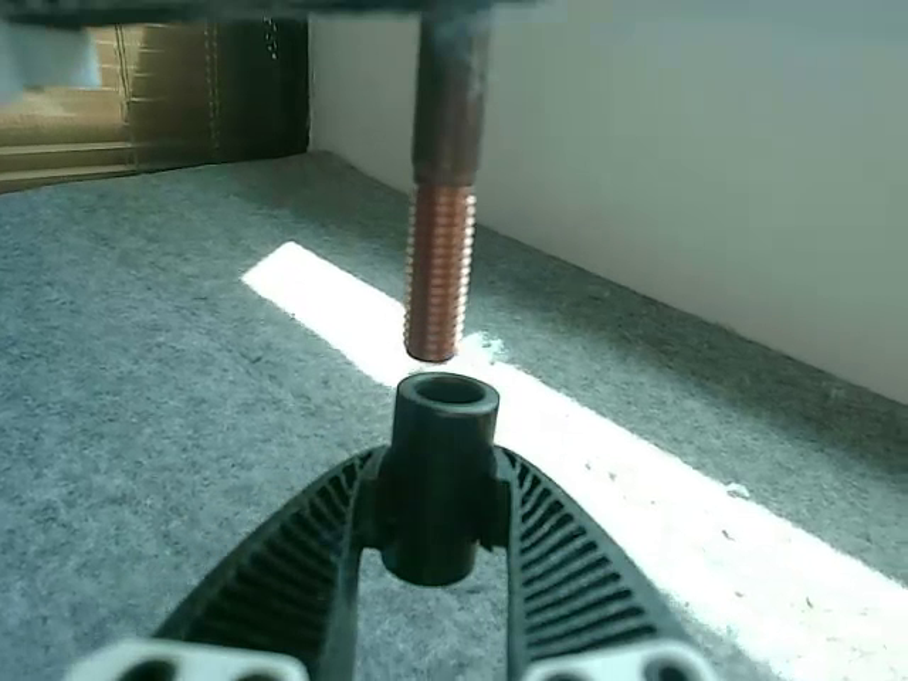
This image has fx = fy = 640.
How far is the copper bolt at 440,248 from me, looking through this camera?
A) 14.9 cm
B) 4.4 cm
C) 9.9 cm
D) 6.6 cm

C) 9.9 cm

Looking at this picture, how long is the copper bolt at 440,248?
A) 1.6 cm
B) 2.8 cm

B) 2.8 cm

